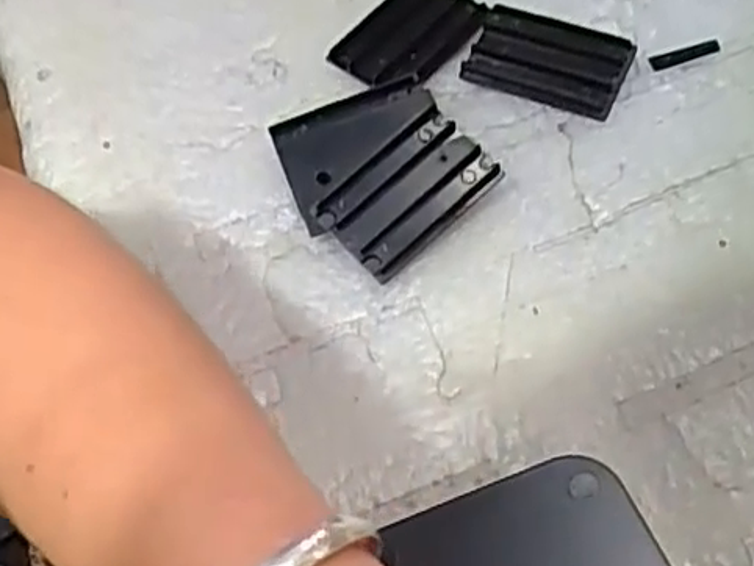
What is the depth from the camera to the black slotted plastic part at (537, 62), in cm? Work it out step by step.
Opposite edges: (476, 40), (623, 84)
Real span parallel to the image plane ≈ 5.5 cm
Span in the image = √((623 - 476)² + (84 - 40)²) = 153 px
Focal length ≈ 950 px
Distance = focal length × real span / span in the image = 950 × 5.5 / 153 = 34.2 cm
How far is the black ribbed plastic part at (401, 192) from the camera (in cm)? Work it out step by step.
Opposite edges: (276, 123), (407, 265)
Real span parallel to the image plane ≈ 6.5 cm
Span in the image = √((407 - 276)² + (265 - 123)²) = 193 px
Distance = focal length × real span / span in the image = 950 × 6.5 / 193 = 32.0 cm
